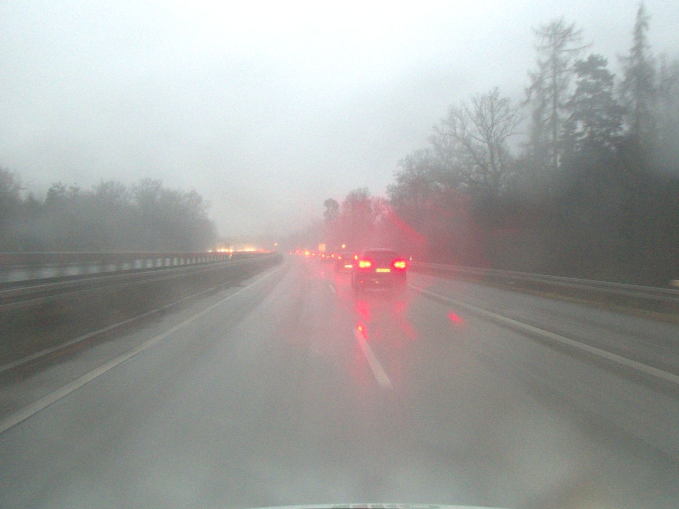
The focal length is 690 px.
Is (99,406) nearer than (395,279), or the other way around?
(99,406)

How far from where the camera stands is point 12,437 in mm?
5664

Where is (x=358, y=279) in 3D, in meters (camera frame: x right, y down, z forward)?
(0.65, 0.82, 23.53)

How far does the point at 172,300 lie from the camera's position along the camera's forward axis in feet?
60.0

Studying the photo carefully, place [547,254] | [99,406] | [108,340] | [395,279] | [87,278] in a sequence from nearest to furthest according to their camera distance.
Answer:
[99,406]
[108,340]
[87,278]
[395,279]
[547,254]

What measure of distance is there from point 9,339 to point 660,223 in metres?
25.4

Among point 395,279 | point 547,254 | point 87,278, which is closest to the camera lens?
point 87,278

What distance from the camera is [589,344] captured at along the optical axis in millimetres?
11834

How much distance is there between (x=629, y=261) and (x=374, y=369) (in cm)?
2281

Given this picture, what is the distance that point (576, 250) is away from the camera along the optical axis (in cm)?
3906

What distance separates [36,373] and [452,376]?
514 centimetres

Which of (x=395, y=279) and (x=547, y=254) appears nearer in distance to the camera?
(x=395, y=279)

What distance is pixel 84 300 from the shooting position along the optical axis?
581 inches

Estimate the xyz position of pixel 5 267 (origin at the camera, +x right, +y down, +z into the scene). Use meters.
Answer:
(-5.23, 0.20, 10.82)

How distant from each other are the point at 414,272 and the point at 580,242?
19121 millimetres

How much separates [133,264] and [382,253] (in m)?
8.52

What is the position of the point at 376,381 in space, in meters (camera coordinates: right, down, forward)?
(0.44, 1.44, 8.12)

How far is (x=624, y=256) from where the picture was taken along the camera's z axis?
28.1 metres

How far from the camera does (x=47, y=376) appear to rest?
8.58 meters

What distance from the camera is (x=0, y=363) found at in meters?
8.30

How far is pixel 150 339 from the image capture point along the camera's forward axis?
11.4m

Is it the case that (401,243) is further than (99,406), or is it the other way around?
(401,243)

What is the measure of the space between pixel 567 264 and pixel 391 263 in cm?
1460
